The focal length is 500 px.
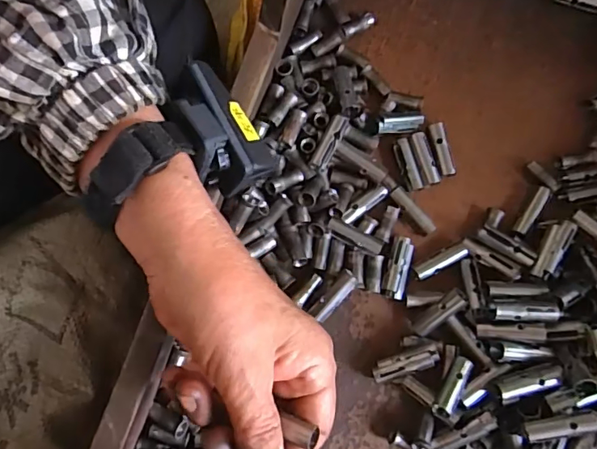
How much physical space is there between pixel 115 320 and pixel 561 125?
333mm

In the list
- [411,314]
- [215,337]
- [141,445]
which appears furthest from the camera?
[411,314]

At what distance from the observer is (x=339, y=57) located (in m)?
0.363

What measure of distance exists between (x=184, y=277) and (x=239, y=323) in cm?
3.2

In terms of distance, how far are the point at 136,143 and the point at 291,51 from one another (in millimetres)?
172

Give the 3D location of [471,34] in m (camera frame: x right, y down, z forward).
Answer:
(0.123, -0.138, 0.380)

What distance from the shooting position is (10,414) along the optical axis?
0.303 metres

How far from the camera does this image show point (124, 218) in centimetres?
24.1

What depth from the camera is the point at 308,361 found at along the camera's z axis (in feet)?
0.770

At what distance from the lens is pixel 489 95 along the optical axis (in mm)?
374

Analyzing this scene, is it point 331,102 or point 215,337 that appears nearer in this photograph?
point 215,337

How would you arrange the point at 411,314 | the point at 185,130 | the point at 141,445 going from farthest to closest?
the point at 411,314 > the point at 141,445 > the point at 185,130

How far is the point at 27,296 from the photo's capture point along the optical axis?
1.022 feet

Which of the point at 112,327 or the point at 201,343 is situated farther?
the point at 112,327

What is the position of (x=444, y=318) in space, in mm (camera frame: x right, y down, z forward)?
(89, 58, 326)

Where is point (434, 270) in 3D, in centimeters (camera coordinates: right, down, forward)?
(8.6, 2.9, 33.7)

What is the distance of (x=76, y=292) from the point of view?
1.050 ft

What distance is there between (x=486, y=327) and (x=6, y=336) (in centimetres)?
30.7

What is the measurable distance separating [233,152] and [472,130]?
19.4 centimetres

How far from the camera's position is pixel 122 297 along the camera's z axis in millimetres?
329

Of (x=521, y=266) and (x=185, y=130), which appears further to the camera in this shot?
(x=521, y=266)

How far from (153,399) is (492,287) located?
22.1cm

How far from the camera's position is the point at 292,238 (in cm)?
32.9
